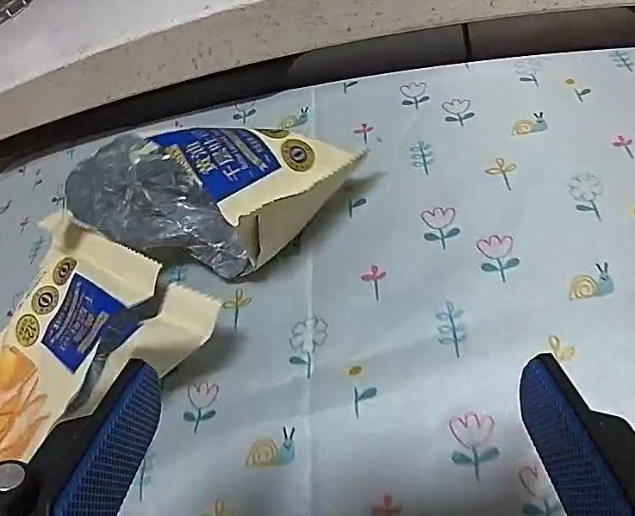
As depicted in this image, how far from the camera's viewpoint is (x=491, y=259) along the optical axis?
8.21 inches

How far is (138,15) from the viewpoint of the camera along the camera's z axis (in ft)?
1.065

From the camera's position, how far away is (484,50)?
0.963 feet

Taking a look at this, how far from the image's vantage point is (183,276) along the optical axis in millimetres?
257

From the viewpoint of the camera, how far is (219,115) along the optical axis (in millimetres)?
335

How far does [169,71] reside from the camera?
0.316m

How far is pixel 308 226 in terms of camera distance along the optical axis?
0.252 metres

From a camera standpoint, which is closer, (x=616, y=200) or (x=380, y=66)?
(x=616, y=200)

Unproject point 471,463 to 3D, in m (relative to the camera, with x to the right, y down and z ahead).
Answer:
(0.050, 0.069, 0.163)

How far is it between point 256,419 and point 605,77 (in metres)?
0.246

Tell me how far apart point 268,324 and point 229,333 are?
1.8 centimetres

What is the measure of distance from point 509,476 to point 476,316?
0.208 feet

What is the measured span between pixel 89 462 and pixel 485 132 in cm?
23.2

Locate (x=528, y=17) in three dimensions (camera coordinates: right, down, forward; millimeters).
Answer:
(121, -138, 269)

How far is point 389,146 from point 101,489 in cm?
22.1

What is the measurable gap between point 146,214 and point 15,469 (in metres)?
0.149

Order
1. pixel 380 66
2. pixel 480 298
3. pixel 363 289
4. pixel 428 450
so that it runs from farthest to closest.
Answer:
pixel 380 66
pixel 363 289
pixel 480 298
pixel 428 450

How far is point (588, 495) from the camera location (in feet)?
0.256

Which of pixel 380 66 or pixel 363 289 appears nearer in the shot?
pixel 363 289

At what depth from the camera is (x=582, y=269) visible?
0.191m

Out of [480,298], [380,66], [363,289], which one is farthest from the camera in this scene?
[380,66]

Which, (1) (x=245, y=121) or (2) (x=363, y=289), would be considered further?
(1) (x=245, y=121)

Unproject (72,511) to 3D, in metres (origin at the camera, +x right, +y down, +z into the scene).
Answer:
(-0.040, 0.041, 0.073)
